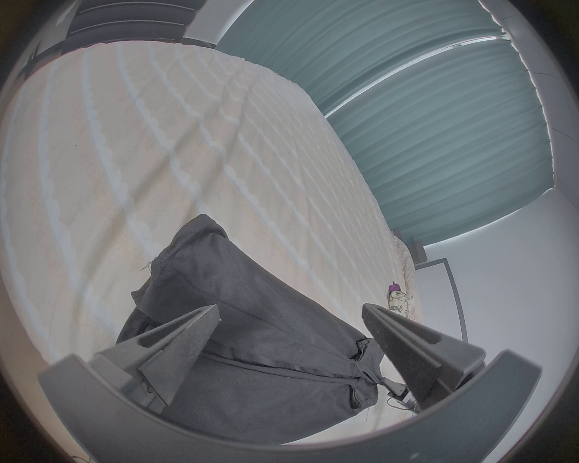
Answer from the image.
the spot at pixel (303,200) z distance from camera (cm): 34.9
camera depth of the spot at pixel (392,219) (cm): 158.9
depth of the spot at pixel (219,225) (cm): 17.3
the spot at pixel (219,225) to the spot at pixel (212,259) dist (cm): 4.0
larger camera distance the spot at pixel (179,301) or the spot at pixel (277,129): spot at pixel (277,129)
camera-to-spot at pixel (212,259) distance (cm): 15.8
